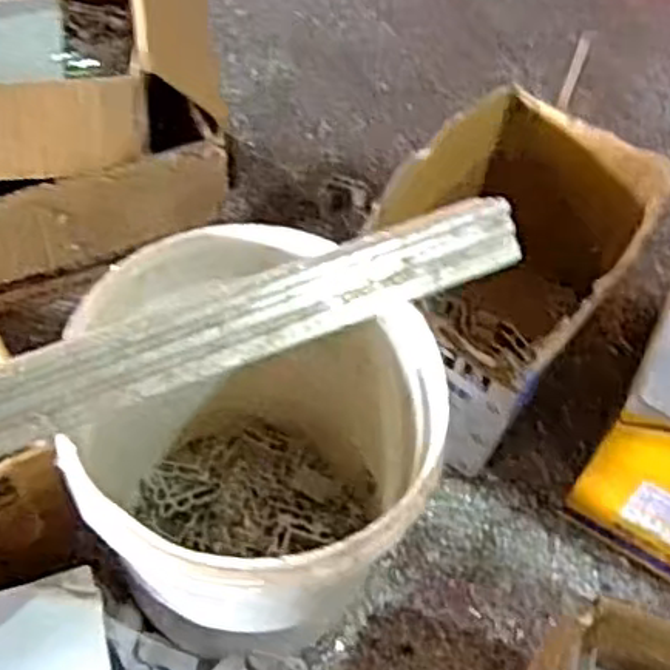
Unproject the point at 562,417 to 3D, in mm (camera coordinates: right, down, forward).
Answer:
(269, 98, 1081)

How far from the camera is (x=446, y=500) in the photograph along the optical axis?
979 millimetres

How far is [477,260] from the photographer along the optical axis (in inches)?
28.91

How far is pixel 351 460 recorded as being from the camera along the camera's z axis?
0.955 meters

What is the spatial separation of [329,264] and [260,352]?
86mm

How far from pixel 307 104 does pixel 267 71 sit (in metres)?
0.088

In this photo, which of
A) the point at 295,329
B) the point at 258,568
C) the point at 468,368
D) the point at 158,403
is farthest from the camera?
the point at 158,403

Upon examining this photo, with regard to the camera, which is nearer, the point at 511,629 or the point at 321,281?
the point at 321,281

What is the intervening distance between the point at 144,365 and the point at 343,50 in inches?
36.40

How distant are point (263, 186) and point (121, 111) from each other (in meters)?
0.342

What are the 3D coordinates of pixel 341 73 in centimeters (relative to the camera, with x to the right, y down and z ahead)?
(1.0, -40.0, 138.5)

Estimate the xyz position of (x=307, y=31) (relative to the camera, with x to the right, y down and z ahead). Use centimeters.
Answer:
(-4.3, -48.4, 144.5)

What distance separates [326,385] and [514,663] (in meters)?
0.337

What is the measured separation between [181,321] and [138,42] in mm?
410

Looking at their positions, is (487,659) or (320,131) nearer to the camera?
(487,659)

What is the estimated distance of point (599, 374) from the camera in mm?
1130

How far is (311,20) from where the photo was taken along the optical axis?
4.816 ft

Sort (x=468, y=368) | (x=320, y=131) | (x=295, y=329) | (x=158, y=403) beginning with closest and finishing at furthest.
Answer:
1. (x=295, y=329)
2. (x=468, y=368)
3. (x=158, y=403)
4. (x=320, y=131)

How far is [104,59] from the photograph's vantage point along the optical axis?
1026mm

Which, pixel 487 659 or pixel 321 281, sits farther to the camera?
pixel 487 659

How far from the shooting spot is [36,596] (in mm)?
744

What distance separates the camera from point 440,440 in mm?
672

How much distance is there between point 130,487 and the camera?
936mm
